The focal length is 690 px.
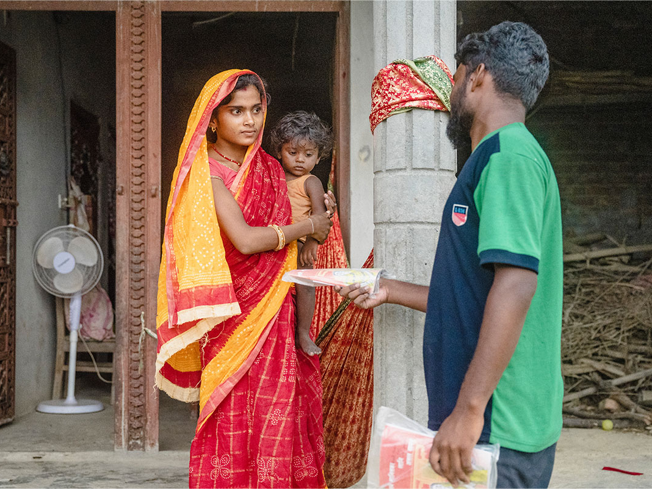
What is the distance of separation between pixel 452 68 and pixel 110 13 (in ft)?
15.9

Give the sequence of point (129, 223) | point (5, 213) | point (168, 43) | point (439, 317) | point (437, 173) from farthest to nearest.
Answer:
point (168, 43), point (5, 213), point (129, 223), point (437, 173), point (439, 317)

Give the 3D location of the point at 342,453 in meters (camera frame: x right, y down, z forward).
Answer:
(0.07, 0.88, 2.89)

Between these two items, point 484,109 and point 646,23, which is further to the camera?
point 646,23

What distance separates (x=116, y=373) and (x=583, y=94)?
15.7ft

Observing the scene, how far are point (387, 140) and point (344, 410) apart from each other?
3.93ft

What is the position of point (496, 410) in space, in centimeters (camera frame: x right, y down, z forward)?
(34, 33, 136)

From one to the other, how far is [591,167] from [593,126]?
0.40 meters

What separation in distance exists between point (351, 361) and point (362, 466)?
48 cm

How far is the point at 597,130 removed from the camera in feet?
21.7

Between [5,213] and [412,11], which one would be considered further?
[5,213]

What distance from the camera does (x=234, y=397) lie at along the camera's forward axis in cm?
247

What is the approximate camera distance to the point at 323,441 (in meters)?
2.87

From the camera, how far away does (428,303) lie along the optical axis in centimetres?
151

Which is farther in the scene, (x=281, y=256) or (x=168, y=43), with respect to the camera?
(x=168, y=43)

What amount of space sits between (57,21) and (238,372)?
459cm

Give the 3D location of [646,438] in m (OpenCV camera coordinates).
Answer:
(2.12, 1.28, 4.54)

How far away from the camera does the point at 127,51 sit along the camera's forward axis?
12.6 feet

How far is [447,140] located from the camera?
224cm

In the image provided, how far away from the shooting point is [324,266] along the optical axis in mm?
3318

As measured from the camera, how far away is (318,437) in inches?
105

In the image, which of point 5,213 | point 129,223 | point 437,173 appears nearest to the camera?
point 437,173

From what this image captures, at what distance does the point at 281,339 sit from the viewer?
2.53 m
